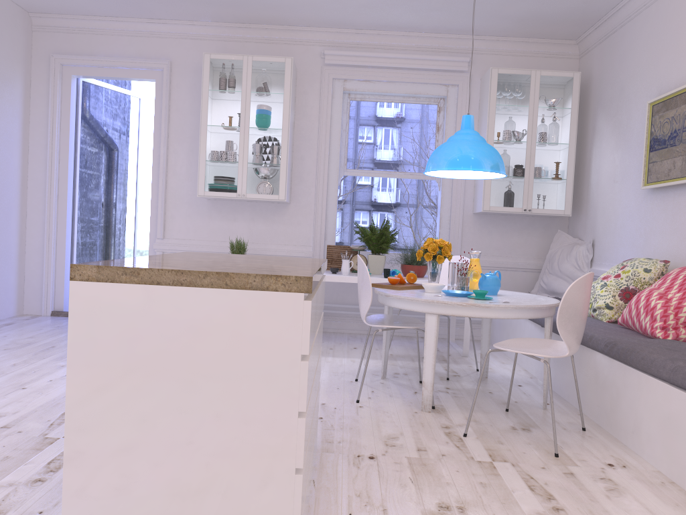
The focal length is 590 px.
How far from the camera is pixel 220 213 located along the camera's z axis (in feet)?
19.2

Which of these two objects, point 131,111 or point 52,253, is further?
point 131,111

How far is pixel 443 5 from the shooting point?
5.02 meters

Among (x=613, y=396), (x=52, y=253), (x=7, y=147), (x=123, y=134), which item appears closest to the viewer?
(x=613, y=396)

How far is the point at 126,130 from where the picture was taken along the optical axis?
6.68 metres

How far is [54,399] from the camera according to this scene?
10.4 feet

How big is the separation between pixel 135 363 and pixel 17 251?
489cm

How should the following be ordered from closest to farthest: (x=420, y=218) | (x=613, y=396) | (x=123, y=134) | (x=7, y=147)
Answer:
(x=613, y=396) → (x=7, y=147) → (x=123, y=134) → (x=420, y=218)

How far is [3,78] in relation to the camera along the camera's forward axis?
5.37 m

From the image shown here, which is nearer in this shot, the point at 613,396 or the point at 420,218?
the point at 613,396

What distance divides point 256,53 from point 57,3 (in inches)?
72.2

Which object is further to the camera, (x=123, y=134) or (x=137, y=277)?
(x=123, y=134)

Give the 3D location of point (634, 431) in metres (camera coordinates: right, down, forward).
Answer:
(1.39, 0.83, 2.84)

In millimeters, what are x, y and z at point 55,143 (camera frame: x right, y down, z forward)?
(-2813, -1119, 5822)

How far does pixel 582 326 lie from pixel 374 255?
8.48ft

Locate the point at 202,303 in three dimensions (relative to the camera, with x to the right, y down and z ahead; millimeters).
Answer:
(-377, 123, 1597)

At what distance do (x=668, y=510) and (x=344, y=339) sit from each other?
345cm

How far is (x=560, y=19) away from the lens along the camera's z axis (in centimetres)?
518

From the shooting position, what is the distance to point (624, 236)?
183 inches

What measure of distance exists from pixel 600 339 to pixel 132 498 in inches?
101

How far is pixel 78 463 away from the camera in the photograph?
162 centimetres

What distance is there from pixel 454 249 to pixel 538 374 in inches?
73.1

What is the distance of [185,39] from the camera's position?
5.79 m
